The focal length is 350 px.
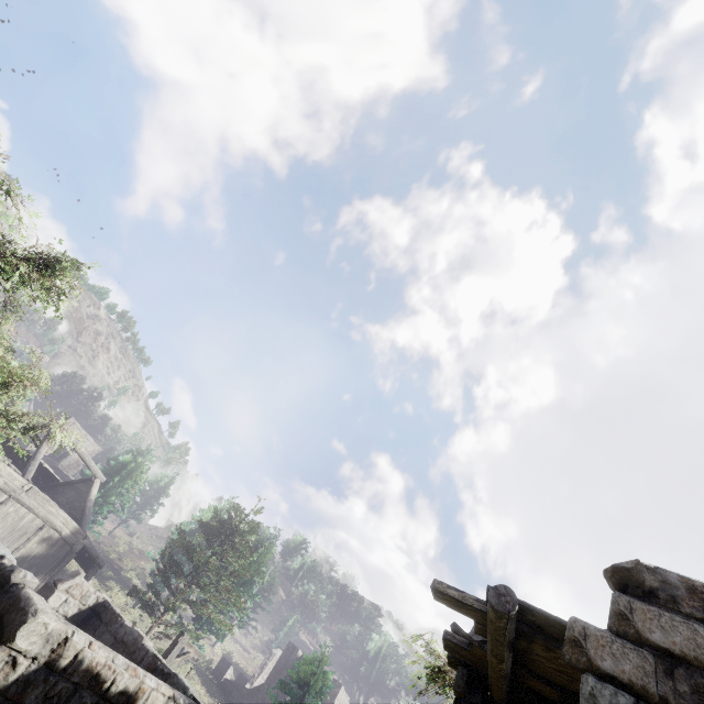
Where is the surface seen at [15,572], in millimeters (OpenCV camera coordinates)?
(-5266, 3456, 5516)

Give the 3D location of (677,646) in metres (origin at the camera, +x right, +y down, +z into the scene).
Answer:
(2.82, 2.55, 3.05)

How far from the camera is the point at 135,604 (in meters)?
32.2

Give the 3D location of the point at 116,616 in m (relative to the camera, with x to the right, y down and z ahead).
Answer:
(-6.94, 7.78, 10.35)

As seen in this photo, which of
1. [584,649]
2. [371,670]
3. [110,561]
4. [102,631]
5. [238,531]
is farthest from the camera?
[371,670]

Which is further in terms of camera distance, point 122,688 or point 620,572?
point 122,688

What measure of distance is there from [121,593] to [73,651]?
35228 mm

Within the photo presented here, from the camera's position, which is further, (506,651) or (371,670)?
(371,670)

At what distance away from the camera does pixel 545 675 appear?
15.7 feet

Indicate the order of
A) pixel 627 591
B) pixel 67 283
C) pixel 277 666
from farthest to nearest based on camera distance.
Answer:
pixel 277 666, pixel 67 283, pixel 627 591

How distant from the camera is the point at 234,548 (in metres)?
21.2

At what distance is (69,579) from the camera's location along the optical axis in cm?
1009

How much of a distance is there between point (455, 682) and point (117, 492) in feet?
112

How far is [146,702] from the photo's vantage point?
6.45 meters

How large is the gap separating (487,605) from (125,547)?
6173cm

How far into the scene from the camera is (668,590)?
341cm

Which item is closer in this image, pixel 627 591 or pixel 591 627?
pixel 591 627

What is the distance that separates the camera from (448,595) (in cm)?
467

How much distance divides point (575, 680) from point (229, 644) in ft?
178

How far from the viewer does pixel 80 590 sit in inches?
406

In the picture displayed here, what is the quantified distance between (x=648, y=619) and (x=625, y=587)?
33 centimetres

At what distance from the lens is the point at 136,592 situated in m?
18.9

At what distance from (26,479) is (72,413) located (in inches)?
2692
